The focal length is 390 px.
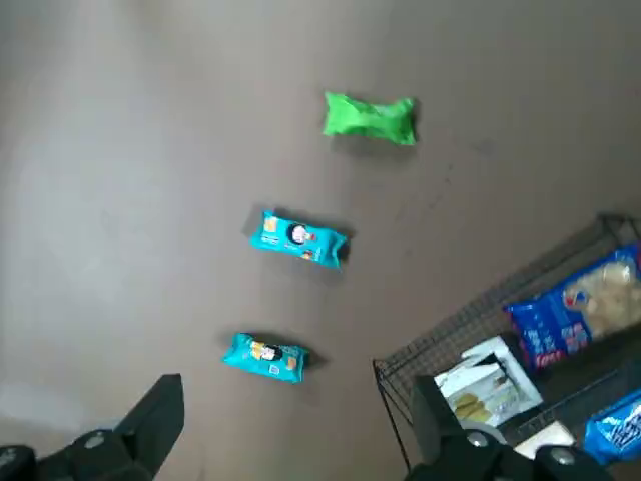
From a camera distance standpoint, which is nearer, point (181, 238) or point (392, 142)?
point (392, 142)

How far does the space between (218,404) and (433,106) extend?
564mm

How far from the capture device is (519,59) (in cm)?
52.9

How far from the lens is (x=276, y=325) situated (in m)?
0.603

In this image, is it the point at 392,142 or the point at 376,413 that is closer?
the point at 392,142

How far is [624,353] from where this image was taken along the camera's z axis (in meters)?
0.561

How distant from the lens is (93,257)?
604 mm

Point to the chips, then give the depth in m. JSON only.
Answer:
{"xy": [298, 235], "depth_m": 0.543}

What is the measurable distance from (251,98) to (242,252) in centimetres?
22.5

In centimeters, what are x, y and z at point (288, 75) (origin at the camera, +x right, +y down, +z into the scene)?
(-4.7, -23.8, 55.1)

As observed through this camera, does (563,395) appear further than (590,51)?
Yes

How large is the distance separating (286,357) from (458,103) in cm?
43.7

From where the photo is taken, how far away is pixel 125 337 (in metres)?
0.619

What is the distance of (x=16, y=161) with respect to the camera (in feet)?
1.931

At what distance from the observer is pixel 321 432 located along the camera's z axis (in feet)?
2.041

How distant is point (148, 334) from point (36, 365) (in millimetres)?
203

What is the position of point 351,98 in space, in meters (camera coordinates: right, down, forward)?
(0.042, -0.204, 0.551)

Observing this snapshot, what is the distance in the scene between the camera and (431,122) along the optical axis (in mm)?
549
